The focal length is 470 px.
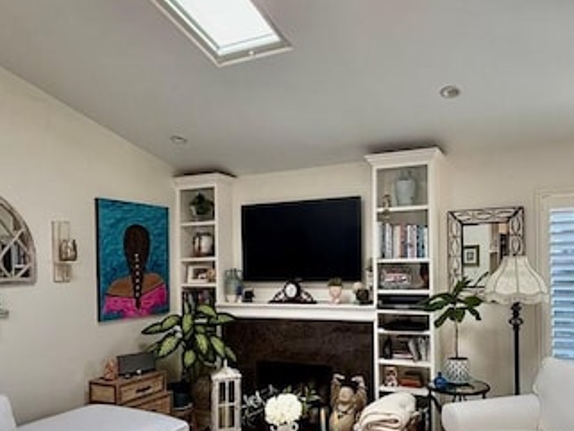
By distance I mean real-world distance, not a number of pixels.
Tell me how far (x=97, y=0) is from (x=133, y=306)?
2.37 m

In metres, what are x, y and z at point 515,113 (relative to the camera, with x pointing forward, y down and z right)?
(3.01, -0.66, 1.51)

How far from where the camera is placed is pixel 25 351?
332 cm

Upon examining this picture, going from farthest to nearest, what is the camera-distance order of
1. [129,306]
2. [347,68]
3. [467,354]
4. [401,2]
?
[129,306] > [467,354] > [347,68] > [401,2]

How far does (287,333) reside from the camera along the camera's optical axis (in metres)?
3.96

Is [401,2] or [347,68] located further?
[347,68]

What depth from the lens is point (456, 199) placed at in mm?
3640

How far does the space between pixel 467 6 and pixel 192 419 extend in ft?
12.2

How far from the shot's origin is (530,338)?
10.5 ft

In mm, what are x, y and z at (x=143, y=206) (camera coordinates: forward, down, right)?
(4273, -49, -1198)

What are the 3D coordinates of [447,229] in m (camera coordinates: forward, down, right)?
(3.60, 0.12, 1.29)

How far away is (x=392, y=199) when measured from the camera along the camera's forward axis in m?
3.73

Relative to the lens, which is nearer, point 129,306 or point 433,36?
point 433,36

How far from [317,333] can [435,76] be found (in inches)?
85.2

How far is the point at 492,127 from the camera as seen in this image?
3.22m

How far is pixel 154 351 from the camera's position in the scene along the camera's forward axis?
3.88 meters

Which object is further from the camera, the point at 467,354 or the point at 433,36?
the point at 467,354

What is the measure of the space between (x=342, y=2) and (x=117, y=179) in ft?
8.15

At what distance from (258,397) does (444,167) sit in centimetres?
248

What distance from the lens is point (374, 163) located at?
12.1 feet

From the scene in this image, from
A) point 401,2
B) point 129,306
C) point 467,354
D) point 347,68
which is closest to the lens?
point 401,2

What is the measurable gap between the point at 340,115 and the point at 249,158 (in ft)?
3.65

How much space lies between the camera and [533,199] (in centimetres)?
332
